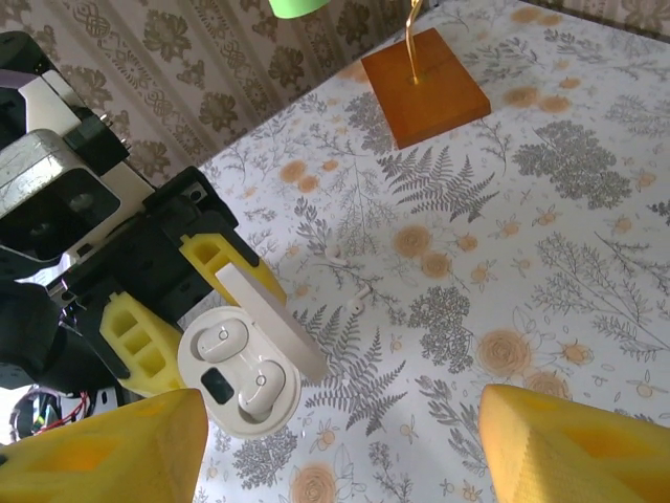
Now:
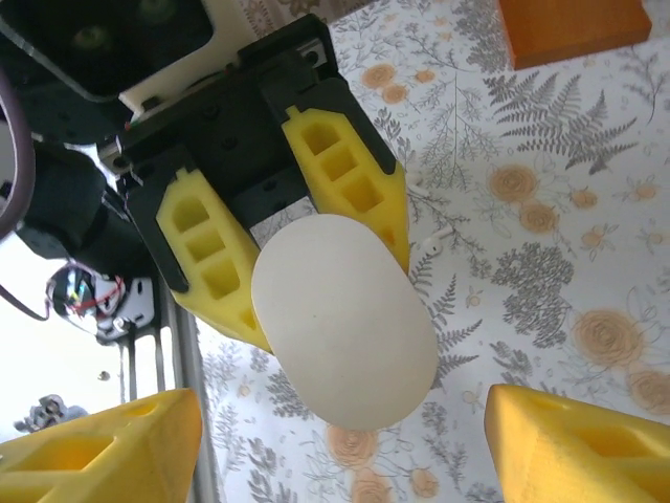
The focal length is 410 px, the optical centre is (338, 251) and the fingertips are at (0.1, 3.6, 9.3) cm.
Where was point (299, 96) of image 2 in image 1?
[188, 227]
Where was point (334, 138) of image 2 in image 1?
[216, 250]
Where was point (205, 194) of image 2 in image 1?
[132, 306]
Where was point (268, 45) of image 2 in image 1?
[163, 194]
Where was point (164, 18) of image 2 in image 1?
[86, 205]
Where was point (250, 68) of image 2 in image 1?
[152, 214]
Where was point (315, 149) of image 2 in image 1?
[204, 259]
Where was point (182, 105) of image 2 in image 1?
[107, 248]
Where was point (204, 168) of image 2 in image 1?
[130, 288]
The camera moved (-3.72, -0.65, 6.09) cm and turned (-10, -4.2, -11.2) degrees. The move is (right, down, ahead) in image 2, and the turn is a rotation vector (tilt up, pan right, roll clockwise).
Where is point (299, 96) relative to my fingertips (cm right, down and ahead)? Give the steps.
Match in image 1: (188, 227)
Lens distortion: small
Without the rotation = (188, 227) rotated by (10, 4.2, 11.2) degrees = (232, 129)
Disparity in x = 232 - 299 = -67 px
Pixels from centre = 232 - 338 = -106 px
Depth = (focal length · move right - pixels from centre · move ahead) / disparity = (410 · (-3.72) - (-106) · 6.09) / (-67) = (-1525.2 - (-645.54)) / (-67) = -879.66 / (-67) = 13.1 cm
Right of the camera = (x - centre x) · depth / focal length = (299 - 338) · 13.1 / 410 = -1.2 cm
Down from the camera = (y - centre y) · depth / focal length = (96 - 251) · 13.1 / 410 = -5.0 cm
From the fingertips = (right, down, depth) - fingertips = (-1.2, -5.0, 13.1) - (0.1, 3.6, 9.3) = (-1.3, -8.6, 3.8) cm
If I closed now, would that point be between the fingertips? no
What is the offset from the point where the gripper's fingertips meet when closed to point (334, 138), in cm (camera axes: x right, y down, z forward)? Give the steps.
Match in image 1: (216, 250)
Lens distortion: small
Without the rotation = (216, 250) rotated by (10, 4.2, 11.2) degrees = (255, 158)
Disparity in x = 255 - 334 = -79 px
Pixels from centre = 255 - 338 = -83 px
Depth = (focal length · move right - pixels from centre · move ahead) / disparity = (410 · (-3.72) - (-83) · 6.09) / (-79) = (-1525.2 - (-505.47)) / (-79) = -1019.73 / (-79) = 12.9 cm
Right of the camera = (x - centre x) · depth / focal length = (334 - 338) · 12.9 / 410 = -0.1 cm
Down from the camera = (y - centre y) · depth / focal length = (138 - 251) · 12.9 / 410 = -3.6 cm
From the fingertips = (right, down, depth) - fingertips = (-0.1, -3.6, 12.9) - (0.1, 3.6, 9.3) = (-0.2, -7.2, 3.6) cm
If I closed now, would that point be between the fingertips? no
